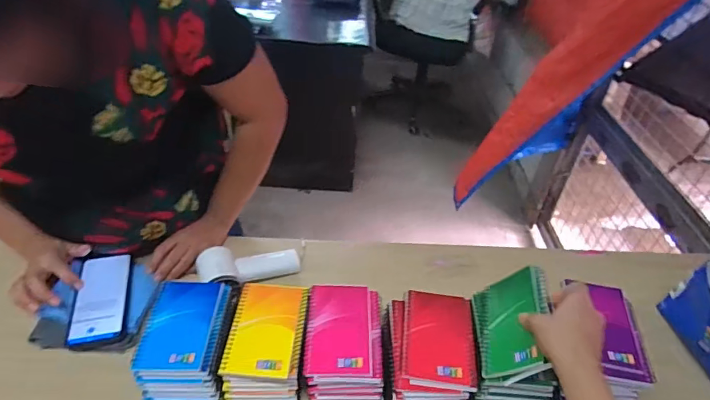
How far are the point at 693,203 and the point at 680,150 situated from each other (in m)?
0.196

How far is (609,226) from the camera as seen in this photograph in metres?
1.928

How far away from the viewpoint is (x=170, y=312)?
638 millimetres

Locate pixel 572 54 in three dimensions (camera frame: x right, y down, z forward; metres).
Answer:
(0.623, -0.417, 1.301)

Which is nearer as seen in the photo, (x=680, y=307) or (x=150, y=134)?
(x=150, y=134)

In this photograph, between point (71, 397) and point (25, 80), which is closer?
point (25, 80)

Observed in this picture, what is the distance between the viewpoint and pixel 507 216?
8.781ft

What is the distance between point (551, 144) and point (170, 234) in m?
2.003

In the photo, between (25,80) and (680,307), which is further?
(680,307)

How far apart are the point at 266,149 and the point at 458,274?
429 mm

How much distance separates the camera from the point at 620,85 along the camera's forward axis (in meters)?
1.832

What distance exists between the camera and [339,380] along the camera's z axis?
1.889ft

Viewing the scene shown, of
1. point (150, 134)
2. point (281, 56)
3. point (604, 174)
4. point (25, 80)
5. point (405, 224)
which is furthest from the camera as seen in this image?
point (405, 224)

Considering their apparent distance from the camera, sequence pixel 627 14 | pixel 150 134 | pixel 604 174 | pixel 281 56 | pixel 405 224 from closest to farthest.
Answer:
pixel 150 134 → pixel 627 14 → pixel 604 174 → pixel 281 56 → pixel 405 224

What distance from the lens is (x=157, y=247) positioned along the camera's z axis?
770mm

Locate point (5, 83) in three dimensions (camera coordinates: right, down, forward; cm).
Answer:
(-38.1, -12.7, 49.5)

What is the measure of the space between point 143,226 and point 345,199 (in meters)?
1.949

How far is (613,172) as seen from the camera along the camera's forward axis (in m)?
1.896

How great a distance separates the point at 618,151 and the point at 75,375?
6.453 feet

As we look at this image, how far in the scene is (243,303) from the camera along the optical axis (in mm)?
641

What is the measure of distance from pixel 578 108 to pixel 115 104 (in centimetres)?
201.9

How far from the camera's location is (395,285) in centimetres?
81.6

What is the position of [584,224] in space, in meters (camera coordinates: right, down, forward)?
(1.081, 0.117, 2.146)
